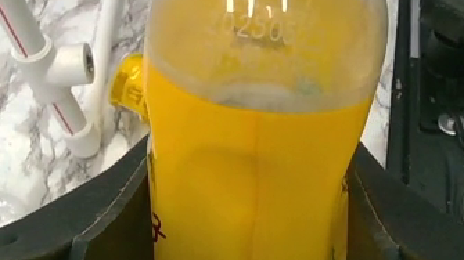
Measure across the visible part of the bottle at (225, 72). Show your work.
Physical size ≈ 3.9 cm
Opposite edges: (144, 63), (374, 90)
Size in pixels = sqrt((374 - 144)^2 + (90 - 63)^2) = 232 px
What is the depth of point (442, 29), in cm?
57.6
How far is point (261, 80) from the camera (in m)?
0.08
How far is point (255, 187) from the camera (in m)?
0.09
